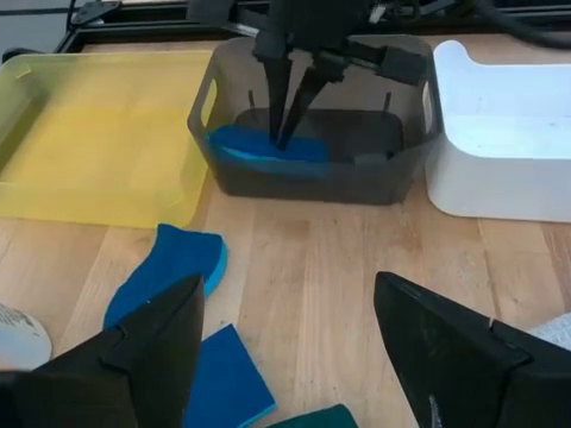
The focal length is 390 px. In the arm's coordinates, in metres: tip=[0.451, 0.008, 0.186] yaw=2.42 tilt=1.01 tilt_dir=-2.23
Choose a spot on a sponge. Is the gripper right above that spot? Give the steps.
Sponge: pixel (265, 148)
Spot straight below the gripper: (296, 417)
Error right in the image ~ -0.012 m
Error up in the image ~ 0.204 m
Image right, in the arm's axes = (cos(yaw), sin(yaw)) = (cos(2.42), sin(2.42)) = (-0.751, 0.661)
Image up, in the arm's axes = (-sin(yaw), cos(yaw)) = (-0.661, -0.751)
Move = error right * image right + error up * image up = -0.012 * (-0.751, 0.661) + 0.204 * (-0.661, -0.751) = (-0.126, -0.161) m
Target = tip + move = (0.451, 0.008) + (-0.126, -0.161) = (0.325, -0.153) m
Length of the move = sqrt((-0.126)**2 + (-0.161)**2) = 0.204 m
Lined up (within 0.02 m)? 0.204 >= 0.02, so no
